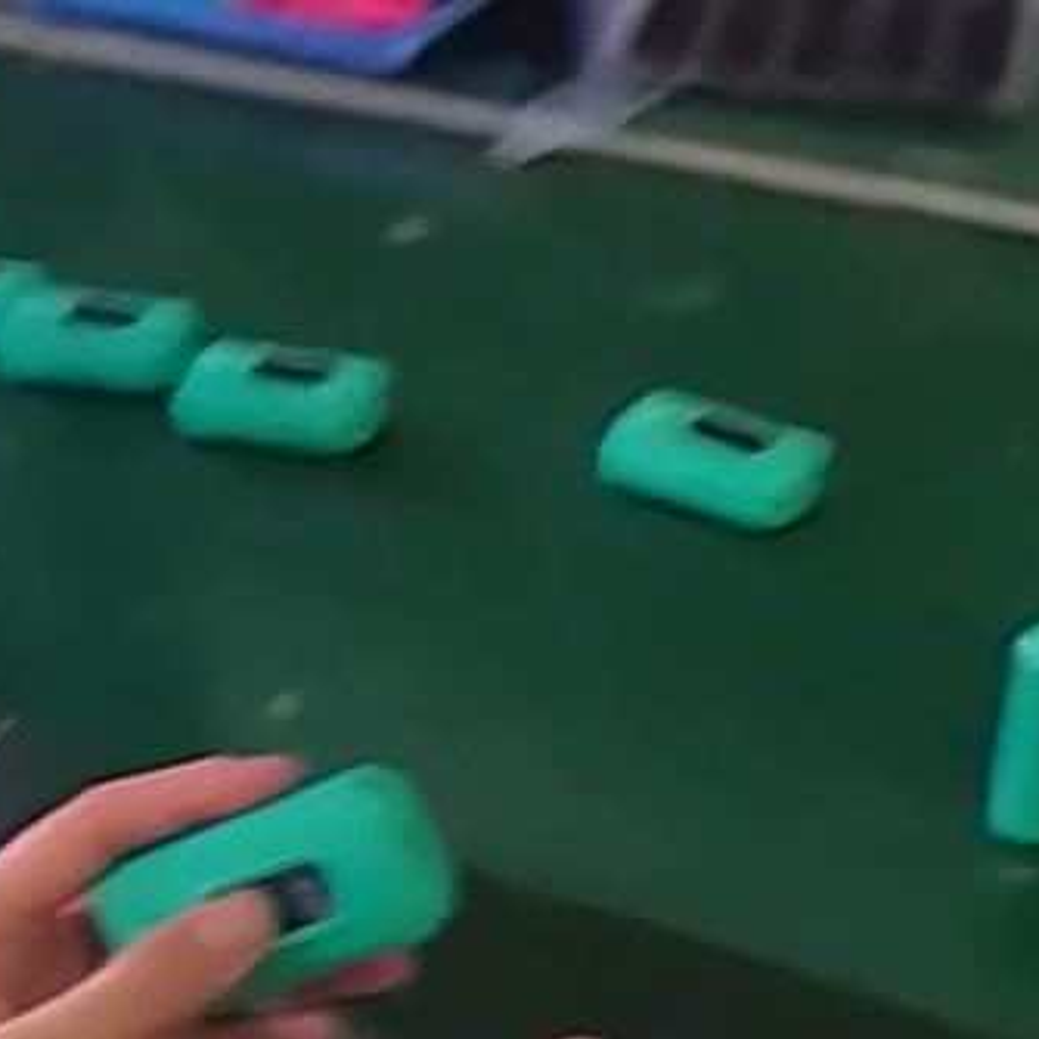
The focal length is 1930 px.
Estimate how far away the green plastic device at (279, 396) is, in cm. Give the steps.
Endpoints: (175, 386), (390, 412)
Actual span ≈ 7.5 cm
Span in pixels = √((390 − 175)² + (412 − 386)²) = 217 px
Depth = focal length × actual span / span in pixels = 1930 × 7.5 / 217 = 66.7 cm
